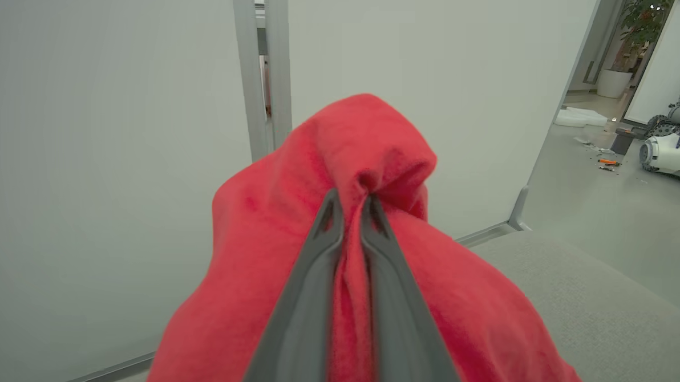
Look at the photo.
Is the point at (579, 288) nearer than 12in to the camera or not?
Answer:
No.
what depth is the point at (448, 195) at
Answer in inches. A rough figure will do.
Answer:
35in.
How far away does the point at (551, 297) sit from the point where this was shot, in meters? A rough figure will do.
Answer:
0.47m.
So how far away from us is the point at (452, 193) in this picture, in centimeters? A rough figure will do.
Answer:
90cm.
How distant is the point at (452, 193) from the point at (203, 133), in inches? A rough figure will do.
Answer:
29in.
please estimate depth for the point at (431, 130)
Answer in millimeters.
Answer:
723mm.
